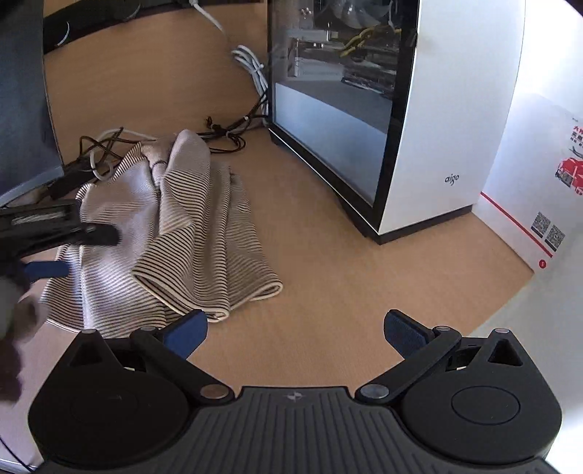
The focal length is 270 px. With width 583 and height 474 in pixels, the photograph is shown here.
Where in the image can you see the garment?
[190,233]

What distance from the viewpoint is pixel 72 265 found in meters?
0.19

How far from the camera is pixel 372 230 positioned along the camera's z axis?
0.26 meters

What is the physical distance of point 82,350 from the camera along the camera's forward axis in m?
0.06

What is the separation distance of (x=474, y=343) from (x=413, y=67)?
18.2cm

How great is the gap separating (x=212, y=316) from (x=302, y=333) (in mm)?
67

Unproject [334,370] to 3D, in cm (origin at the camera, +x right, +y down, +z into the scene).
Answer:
(2.3, 7.8, 16.6)

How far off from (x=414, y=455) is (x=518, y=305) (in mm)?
247

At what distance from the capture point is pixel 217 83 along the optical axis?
1.226 feet

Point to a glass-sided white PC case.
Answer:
(382, 109)

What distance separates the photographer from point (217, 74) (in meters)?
0.36

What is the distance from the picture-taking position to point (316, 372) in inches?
6.52

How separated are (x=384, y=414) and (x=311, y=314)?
0.15 metres

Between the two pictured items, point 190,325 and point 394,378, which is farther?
point 190,325

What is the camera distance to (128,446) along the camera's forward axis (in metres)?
0.04

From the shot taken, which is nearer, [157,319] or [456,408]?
[456,408]

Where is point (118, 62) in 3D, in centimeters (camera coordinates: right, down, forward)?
(-29.1, -30.3, 28.2)

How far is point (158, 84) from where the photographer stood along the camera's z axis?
337 millimetres

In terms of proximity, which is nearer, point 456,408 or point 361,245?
point 456,408
